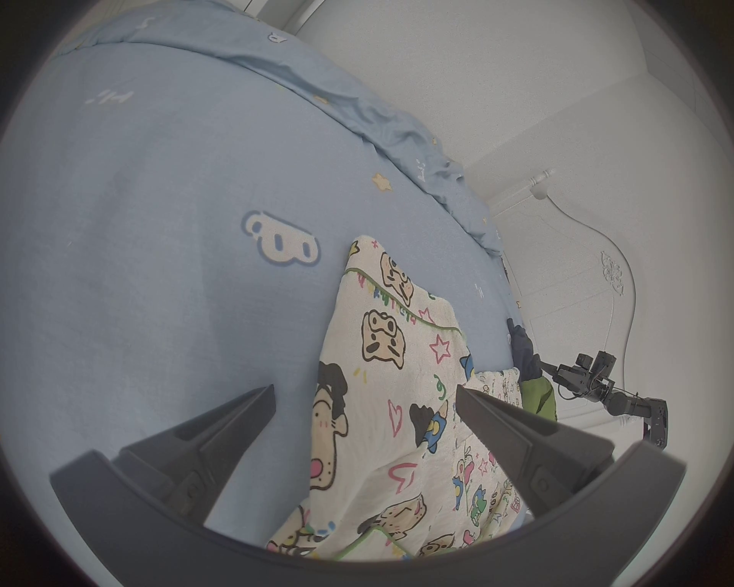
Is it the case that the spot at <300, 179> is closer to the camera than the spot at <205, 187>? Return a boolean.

false

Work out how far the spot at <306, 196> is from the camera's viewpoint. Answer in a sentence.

It's about 146mm away.

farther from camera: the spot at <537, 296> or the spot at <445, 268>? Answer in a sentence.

The spot at <537, 296> is more distant.

